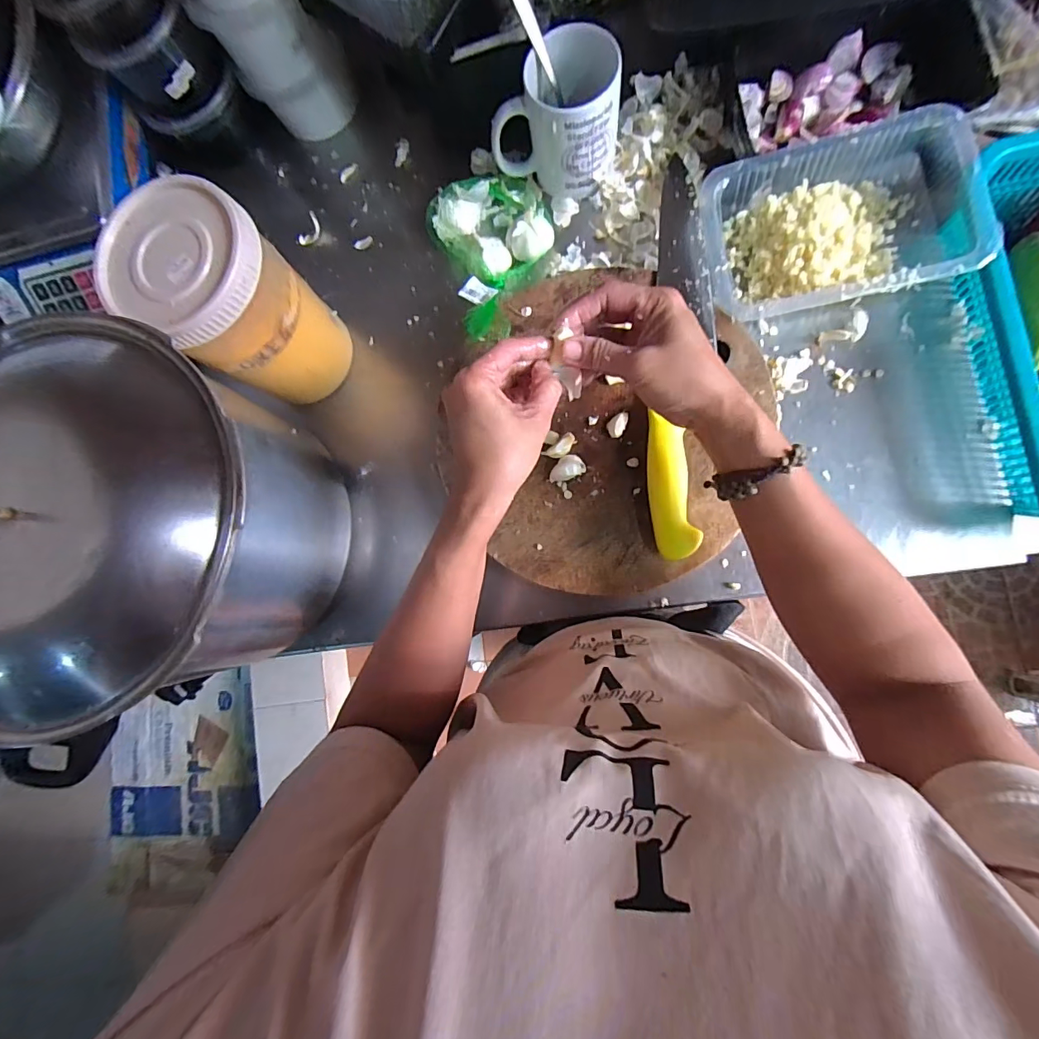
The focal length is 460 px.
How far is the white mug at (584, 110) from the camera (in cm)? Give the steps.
Edge pixels: (562, 24), (562, 199)
True span ≈ 16.1 cm
Span in pixels = 199 − 24 = 175 px
Depth = focal length × true span / span in pixels = 460 × 16.1 / 175 = 42.3 cm
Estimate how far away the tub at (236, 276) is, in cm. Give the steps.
Edge pixels: (104, 226), (353, 364)
True span ≈ 25.6 cm
Span in pixels = √((353 − 104)² + (364 − 226)²) = 285 px
Depth = focal length × true span / span in pixels = 460 × 25.6 / 285 = 41.3 cm
